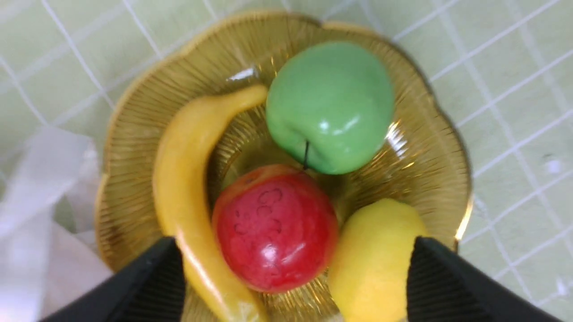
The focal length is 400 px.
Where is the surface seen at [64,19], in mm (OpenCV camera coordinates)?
(-150, -99, 273)

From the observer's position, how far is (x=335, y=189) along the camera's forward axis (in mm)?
298

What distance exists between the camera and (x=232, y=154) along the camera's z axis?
0.284 metres

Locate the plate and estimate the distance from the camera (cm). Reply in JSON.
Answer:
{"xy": [134, 111], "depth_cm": 25.8}

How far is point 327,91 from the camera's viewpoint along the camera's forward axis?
22.1 centimetres

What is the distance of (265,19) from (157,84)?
0.266 feet

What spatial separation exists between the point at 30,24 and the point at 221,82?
0.445 ft

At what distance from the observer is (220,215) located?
0.788ft

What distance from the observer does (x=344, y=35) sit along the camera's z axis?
27.0 centimetres

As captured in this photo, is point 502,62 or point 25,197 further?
point 502,62

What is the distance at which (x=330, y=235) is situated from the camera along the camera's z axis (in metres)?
0.237

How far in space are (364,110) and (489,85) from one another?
12.7 cm

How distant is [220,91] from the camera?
10.53 inches

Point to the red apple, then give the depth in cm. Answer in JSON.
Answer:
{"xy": [275, 228], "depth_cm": 22.0}

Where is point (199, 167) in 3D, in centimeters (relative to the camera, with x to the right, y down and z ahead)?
(-5.6, 0.1, 25.6)

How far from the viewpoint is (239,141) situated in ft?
0.927

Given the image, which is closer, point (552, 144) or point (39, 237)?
point (39, 237)

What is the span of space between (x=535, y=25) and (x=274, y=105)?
0.677ft
